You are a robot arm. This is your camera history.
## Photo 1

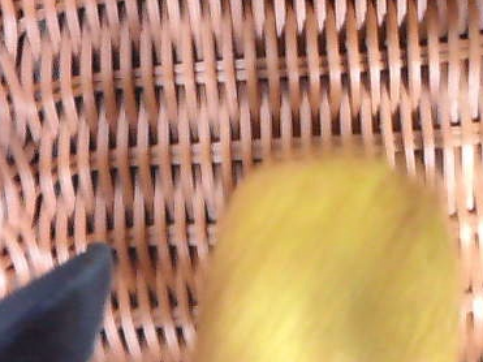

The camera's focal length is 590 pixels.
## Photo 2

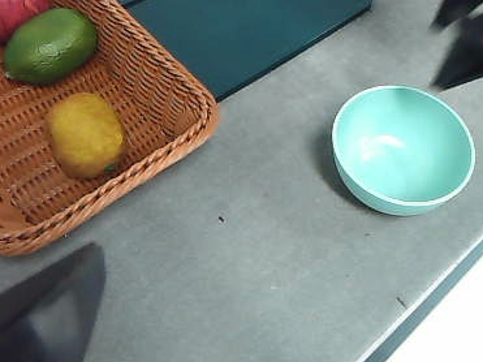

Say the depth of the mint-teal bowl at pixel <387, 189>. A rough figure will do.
Approx. 52 cm
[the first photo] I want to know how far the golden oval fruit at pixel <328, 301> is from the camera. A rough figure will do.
Approx. 11 cm
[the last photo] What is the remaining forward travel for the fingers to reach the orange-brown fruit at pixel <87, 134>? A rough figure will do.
Approx. 32 cm
